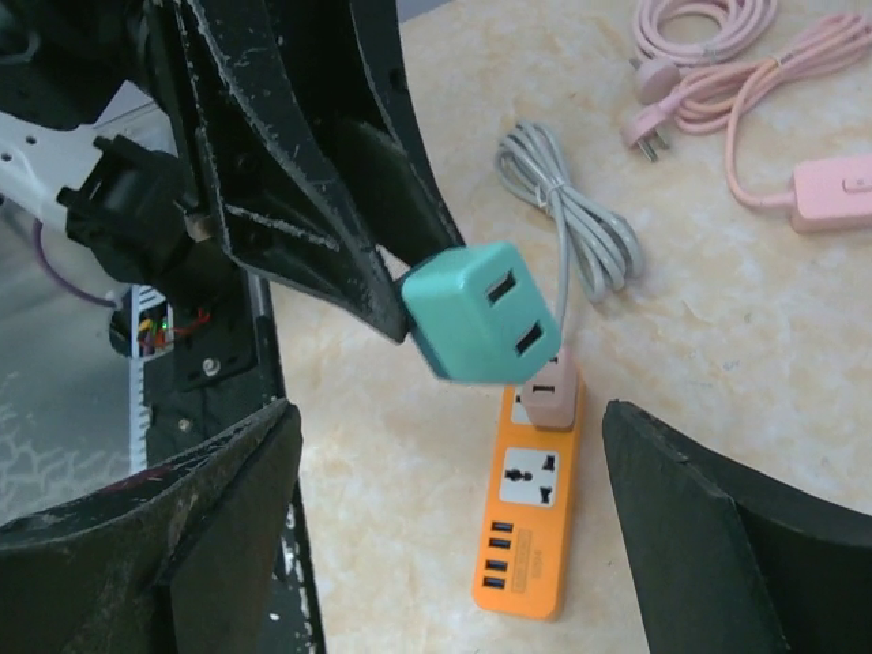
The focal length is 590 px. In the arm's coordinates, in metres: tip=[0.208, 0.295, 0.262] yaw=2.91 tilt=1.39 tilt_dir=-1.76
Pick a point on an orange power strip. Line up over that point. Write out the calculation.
Orange power strip: pixel (521, 562)
Where the gripper would land: (542, 553)
Offset right in the picture ≈ -0.013 m
Offset up in the picture ≈ -0.003 m
Picture right, in the arm's axes = (cos(yaw), sin(yaw)) = (cos(2.91), sin(2.91)) = (-0.973, 0.230)
Picture up, in the arm's axes = (-sin(yaw), cos(yaw)) = (-0.230, -0.973)
Move = offset right × picture right + offset up × picture up = -0.013 × (-0.973, 0.230) + (-0.003) × (-0.230, -0.973) = (0.013, 0.000) m
Target = tip + move = (0.208, 0.295) + (0.013, 0.000) = (0.221, 0.295) m
Length of the move = √(0.013² + 0.000²) = 0.013 m
Lined up before moving (within 0.02 m)? 0.013 < 0.02, so yes
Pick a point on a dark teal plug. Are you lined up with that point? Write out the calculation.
Dark teal plug: pixel (485, 334)
Where the gripper would land: (542, 553)
Offset right in the picture ≈ 0.006 m (as if seen from straight overhead; perspective puts the point's pixel left of the landing spot)
Offset up in the picture ≈ 0.027 m
Picture right, in the arm's axes = (cos(yaw), sin(yaw)) = (cos(2.91), sin(2.91)) = (-0.973, 0.230)
Picture up, in the arm's axes = (-sin(yaw), cos(yaw)) = (-0.230, -0.973)
Move = offset right × picture right + offset up × picture up = 0.006 × (-0.973, 0.230) + 0.027 × (-0.230, -0.973) = (-0.012, -0.025) m
Target = tip + move = (0.208, 0.295) + (-0.012, -0.025) = (0.196, 0.270) m
Length of the move = √((-0.012)² + (-0.025)²) = 0.028 m
Lined up (within 0.02 m)? 0.028 ≥ 0.02, so no
